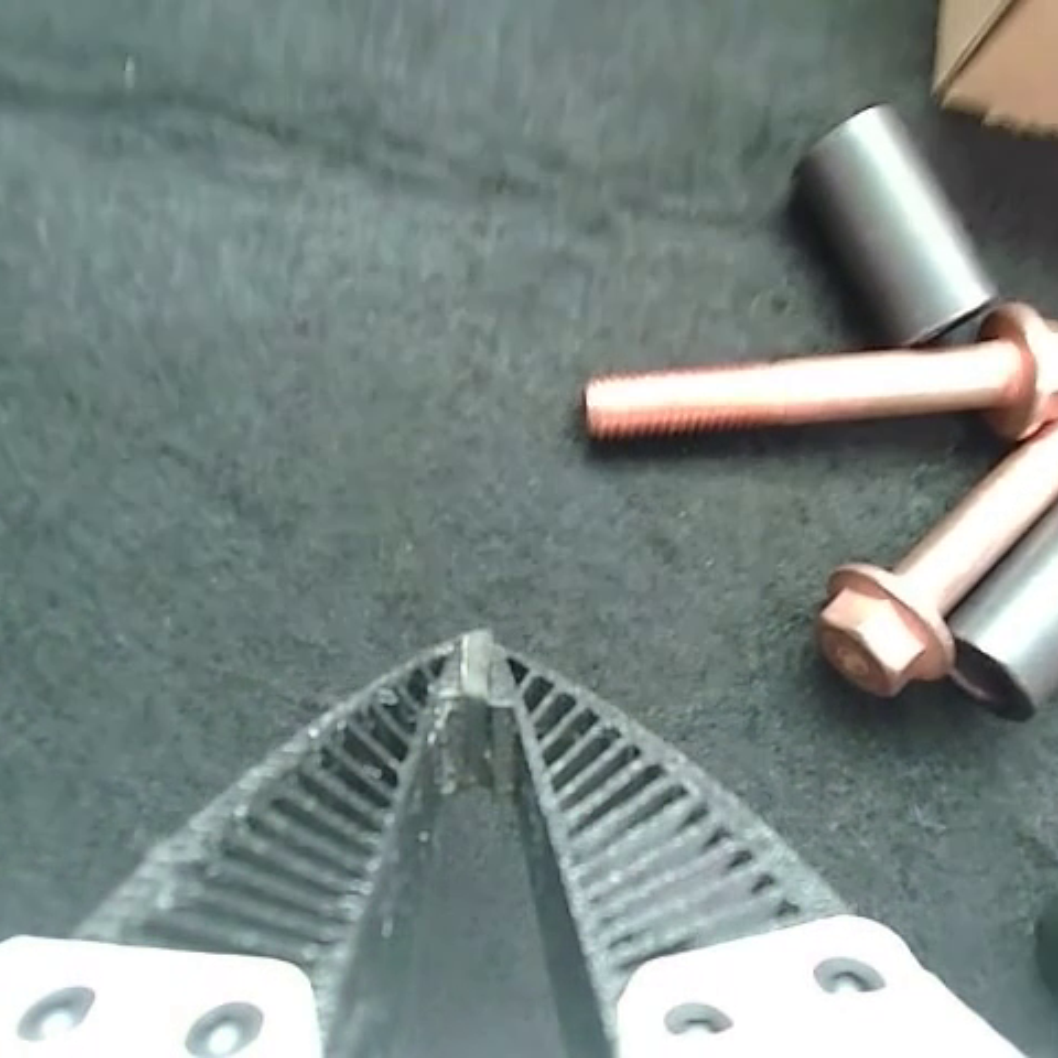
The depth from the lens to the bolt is 15.1 centimetres.
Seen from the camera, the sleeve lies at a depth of 15.3 centimetres.
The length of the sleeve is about 3.6 centimetres.
